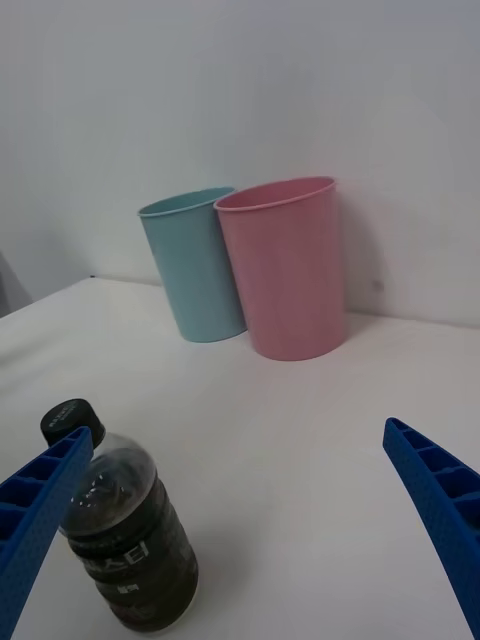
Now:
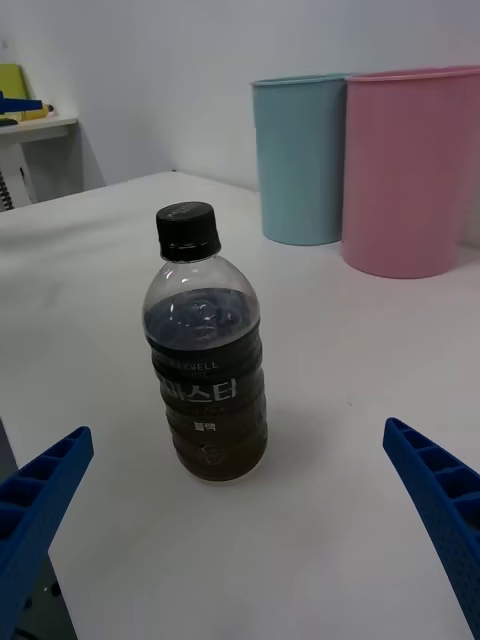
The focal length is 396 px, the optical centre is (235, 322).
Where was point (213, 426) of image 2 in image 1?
[136, 586]
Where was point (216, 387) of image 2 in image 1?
[127, 554]
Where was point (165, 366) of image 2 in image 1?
[77, 547]
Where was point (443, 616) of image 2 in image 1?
out of view
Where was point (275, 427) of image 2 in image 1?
[206, 552]
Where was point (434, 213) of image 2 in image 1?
[315, 302]
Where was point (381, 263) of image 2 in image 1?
[284, 350]
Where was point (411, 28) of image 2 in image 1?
[262, 151]
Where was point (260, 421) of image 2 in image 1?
[183, 561]
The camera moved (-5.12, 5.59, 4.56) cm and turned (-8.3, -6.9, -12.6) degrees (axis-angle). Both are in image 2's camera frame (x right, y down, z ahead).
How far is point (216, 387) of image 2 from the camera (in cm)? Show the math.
Same point in image 1: (127, 554)
Lens distortion: small
Without the rotation = (127, 554) rotated by (8.3, 6.9, 12.6) degrees = (145, 457)
Shift in x = 145 - 216 = -71 px
Pixels from centre = 145 - 235 = -90 px
Depth = (focal length * move right - pixels from centre * move ahead) / shift = (396 * (-5.12) - (-90) * 4.56) / (-71) = (-2027.52 - (-410.4)) / (-71) = -1617.12 / (-71) = 22.8 cm
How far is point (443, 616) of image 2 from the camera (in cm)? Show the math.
Same point in image 1: out of view, so can't triangulate
Estimated depth ~ 19.7 cm
